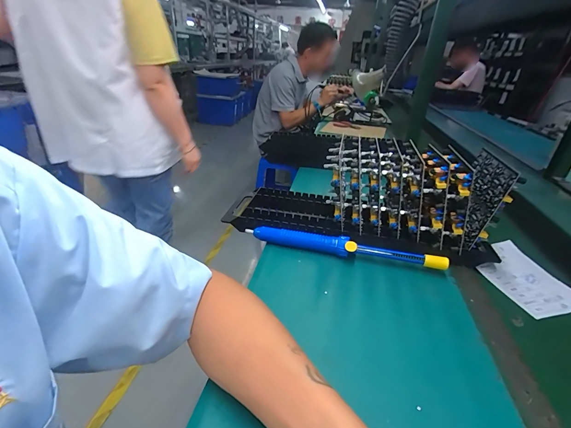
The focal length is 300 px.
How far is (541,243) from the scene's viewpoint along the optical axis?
1.947ft

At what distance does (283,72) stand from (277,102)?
0.500ft

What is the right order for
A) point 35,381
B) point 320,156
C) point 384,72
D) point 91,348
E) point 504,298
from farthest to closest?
point 384,72, point 320,156, point 504,298, point 91,348, point 35,381

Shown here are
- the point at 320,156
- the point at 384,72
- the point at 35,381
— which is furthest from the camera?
the point at 384,72

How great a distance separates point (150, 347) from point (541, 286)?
1.785 ft

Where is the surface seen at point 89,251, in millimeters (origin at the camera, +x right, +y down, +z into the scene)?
(-157, 30, 242)

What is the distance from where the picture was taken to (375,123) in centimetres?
140.9

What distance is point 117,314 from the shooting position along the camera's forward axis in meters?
0.25

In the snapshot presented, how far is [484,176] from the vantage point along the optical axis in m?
0.50

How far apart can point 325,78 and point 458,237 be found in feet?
6.79

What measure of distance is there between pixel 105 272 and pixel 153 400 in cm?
103.2

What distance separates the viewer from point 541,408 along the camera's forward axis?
11.64 inches

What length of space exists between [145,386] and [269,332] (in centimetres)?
102.9

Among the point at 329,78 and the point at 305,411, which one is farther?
the point at 329,78

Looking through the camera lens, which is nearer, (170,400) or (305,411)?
(305,411)

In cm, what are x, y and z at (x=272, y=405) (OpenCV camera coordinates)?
(-1.0, 15.0, 23.6)

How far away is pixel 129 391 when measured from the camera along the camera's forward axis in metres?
1.03

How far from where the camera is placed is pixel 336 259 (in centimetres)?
49.1

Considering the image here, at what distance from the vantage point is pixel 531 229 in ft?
2.05

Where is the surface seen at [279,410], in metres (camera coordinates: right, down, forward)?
(-0.004, 0.150, 0.232)

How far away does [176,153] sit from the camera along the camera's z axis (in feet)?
3.44

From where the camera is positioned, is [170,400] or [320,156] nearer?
[320,156]

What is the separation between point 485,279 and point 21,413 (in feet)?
1.86
